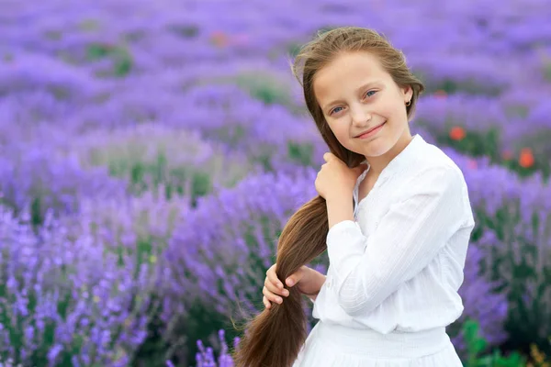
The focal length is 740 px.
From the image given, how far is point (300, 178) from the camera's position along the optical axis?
3.44m

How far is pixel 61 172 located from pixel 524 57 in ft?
23.9

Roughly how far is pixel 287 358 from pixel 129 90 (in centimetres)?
643

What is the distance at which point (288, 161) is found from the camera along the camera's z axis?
16.5 ft

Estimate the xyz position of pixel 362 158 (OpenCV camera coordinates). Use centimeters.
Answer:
(22, -6, 183)

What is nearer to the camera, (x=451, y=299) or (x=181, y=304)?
(x=451, y=299)

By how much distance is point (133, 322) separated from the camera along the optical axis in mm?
2799

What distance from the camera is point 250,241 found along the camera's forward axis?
2951mm

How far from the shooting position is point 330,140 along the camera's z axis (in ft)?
5.93

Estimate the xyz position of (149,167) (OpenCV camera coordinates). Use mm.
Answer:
(-805, -102, 4688)

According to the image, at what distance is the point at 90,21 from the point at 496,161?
28.9 ft

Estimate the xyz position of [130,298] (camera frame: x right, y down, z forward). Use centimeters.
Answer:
(-56, 45, 285)

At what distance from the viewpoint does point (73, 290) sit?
9.15 feet

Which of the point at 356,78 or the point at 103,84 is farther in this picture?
the point at 103,84

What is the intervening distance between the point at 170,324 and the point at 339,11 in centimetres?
1237

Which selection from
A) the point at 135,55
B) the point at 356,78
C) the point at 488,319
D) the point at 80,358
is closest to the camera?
the point at 356,78

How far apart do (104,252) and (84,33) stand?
30.2 feet

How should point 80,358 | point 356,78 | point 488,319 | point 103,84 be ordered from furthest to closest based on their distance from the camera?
point 103,84 > point 488,319 > point 80,358 > point 356,78

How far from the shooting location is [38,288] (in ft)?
8.07

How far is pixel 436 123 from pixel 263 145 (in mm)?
1724

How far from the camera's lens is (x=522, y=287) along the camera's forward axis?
332cm

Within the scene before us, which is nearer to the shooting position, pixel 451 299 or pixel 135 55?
pixel 451 299

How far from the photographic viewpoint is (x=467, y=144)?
5922 millimetres
